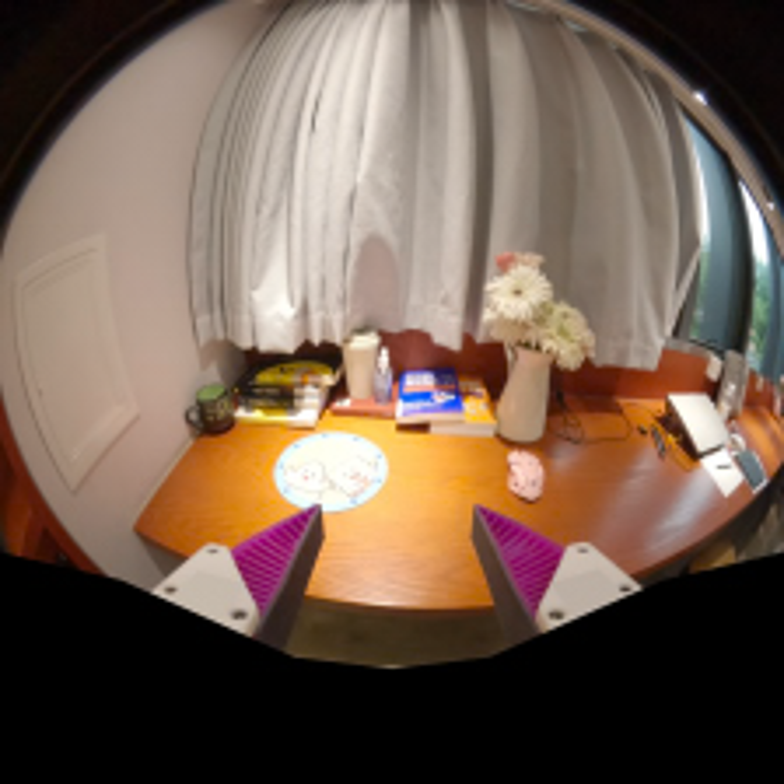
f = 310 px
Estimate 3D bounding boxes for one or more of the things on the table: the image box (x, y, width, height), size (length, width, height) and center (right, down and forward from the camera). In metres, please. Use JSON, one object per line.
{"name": "pink scrunchie", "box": [508, 452, 34, 48], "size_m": [0.107, 0.062, 0.038], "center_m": [0.249, 0.156, 0.526]}

